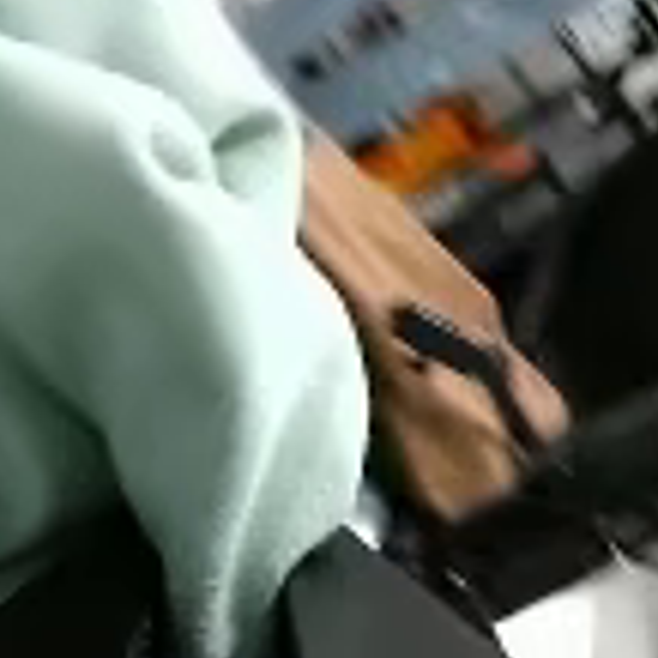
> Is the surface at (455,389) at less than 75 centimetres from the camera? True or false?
false
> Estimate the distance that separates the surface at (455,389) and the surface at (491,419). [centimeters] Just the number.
4.5
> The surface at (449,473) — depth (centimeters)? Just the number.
101.1
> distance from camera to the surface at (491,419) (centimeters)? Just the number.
102.4
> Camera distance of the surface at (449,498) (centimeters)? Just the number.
101.4
